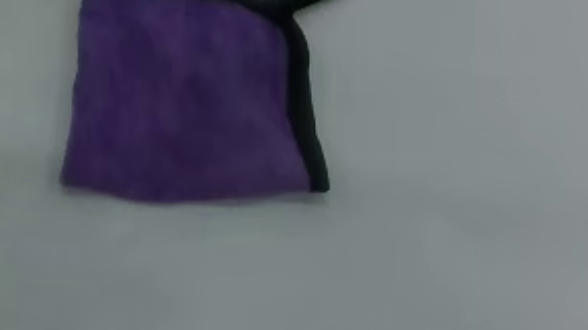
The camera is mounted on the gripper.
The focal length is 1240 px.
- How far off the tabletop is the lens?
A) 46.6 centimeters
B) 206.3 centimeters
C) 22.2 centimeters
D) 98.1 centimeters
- A) 46.6 centimeters
